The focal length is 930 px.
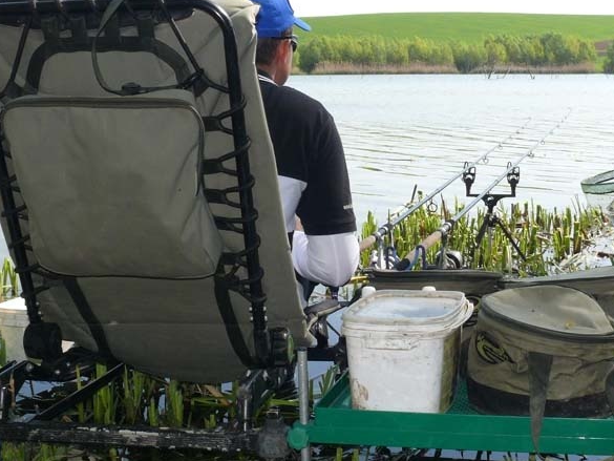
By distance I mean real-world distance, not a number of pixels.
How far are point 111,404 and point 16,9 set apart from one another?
2.03 meters

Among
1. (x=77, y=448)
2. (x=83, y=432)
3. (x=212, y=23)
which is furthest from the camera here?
(x=77, y=448)

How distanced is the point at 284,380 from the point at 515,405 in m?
1.70

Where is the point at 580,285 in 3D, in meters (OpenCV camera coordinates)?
(1.04, 0.21, 3.47)

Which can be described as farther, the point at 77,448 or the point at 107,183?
the point at 77,448

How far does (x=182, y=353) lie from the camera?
11.6ft

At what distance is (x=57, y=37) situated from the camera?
3.03 m

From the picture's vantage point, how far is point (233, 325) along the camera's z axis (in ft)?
10.8

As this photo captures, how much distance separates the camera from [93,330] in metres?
3.55

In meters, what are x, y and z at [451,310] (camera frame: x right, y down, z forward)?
(0.50, 0.27, 3.16)

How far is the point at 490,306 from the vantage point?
10.5 ft

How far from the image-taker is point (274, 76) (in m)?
3.75

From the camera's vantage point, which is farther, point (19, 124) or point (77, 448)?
point (77, 448)

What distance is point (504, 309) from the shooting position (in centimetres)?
317

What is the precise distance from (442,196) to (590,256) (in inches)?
171

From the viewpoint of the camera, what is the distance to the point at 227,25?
2786mm

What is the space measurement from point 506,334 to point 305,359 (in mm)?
684

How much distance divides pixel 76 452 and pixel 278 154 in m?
1.72

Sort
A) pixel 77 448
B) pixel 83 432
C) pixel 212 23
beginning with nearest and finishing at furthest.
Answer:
pixel 212 23 → pixel 83 432 → pixel 77 448

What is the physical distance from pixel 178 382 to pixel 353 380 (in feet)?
5.86

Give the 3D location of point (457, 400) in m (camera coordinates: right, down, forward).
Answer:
(0.55, 0.62, 3.38)

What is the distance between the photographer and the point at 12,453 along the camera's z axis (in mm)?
3851

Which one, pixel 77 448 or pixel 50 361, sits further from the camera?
pixel 77 448
